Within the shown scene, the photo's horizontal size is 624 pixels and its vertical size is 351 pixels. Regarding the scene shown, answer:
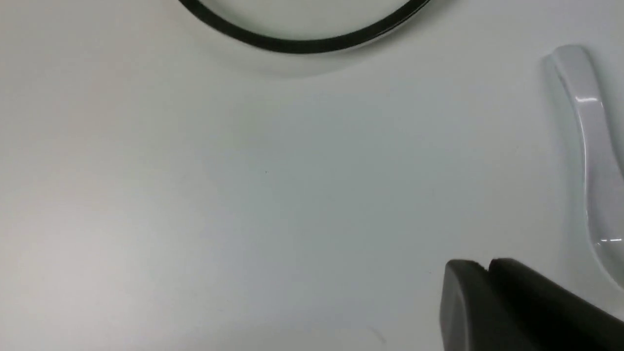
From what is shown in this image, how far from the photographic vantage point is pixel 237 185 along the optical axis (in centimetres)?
25.8

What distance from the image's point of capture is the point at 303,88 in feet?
0.856

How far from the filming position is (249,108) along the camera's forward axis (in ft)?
0.860

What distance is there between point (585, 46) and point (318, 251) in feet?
0.623

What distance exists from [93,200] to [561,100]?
0.276 m

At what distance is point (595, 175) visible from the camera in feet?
0.803

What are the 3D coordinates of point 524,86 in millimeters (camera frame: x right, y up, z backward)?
(120, 50, -252)

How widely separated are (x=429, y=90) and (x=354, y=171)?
0.063 m

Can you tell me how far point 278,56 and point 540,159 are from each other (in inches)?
6.32

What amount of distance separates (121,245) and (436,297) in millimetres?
182

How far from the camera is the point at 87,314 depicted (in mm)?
258

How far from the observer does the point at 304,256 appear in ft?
0.826

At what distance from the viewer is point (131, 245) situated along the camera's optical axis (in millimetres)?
259

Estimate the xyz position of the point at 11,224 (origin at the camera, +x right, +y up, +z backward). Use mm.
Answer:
(-180, -29, -266)

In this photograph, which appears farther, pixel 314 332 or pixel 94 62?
pixel 94 62

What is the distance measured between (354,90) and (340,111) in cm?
1.5

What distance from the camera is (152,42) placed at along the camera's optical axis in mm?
271

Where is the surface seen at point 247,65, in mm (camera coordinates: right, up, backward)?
(-38, 65, -265)

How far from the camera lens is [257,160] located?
0.259 metres

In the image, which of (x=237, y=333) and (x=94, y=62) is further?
(x=94, y=62)
